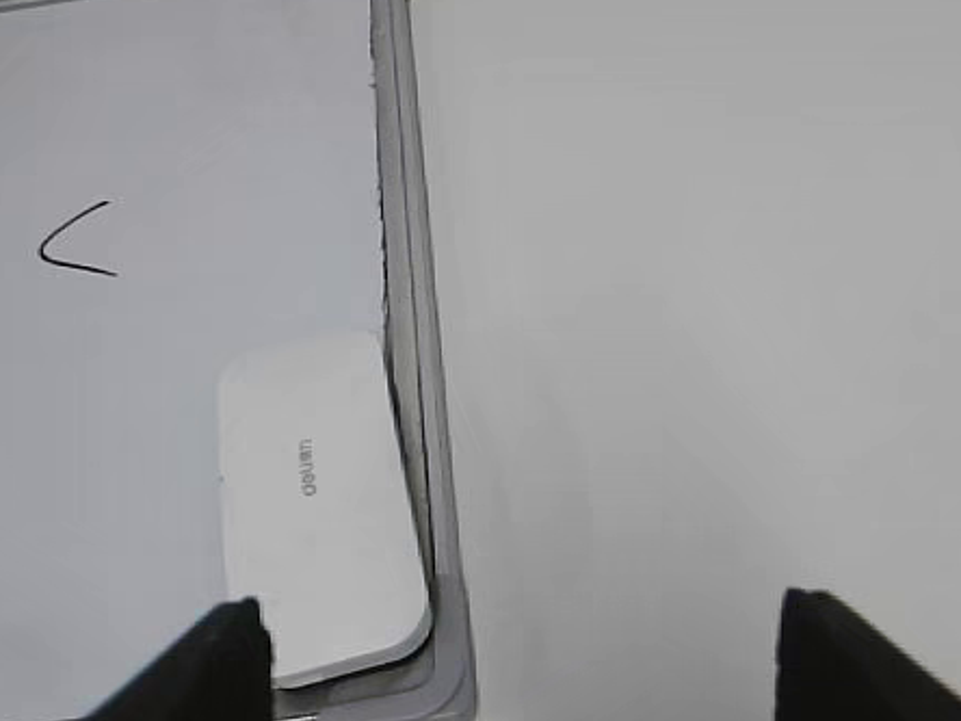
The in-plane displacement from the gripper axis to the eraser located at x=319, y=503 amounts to 6 cm left and 8 cm down.
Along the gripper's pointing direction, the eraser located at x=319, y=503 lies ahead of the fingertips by 20 cm.
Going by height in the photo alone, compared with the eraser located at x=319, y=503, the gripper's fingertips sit lower.
